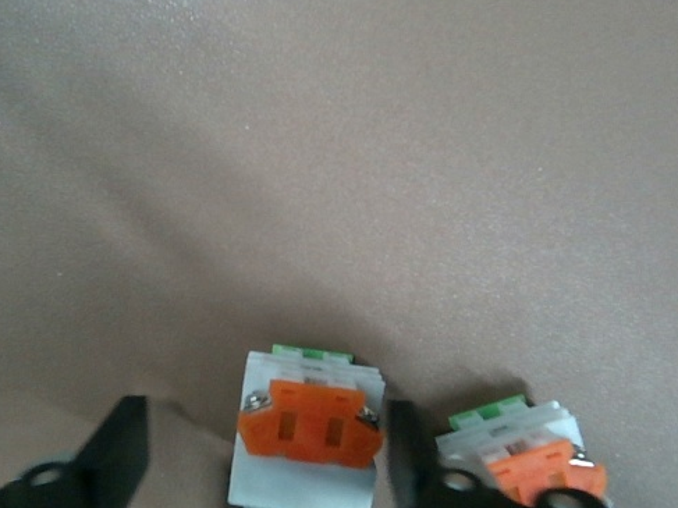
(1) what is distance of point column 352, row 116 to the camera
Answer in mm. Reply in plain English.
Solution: Maybe 151 mm.
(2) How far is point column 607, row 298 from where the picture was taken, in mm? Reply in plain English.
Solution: Estimated at 166 mm.
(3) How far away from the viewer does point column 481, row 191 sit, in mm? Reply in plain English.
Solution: Estimated at 157 mm.
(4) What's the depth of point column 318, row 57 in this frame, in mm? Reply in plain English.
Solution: It's about 147 mm away.
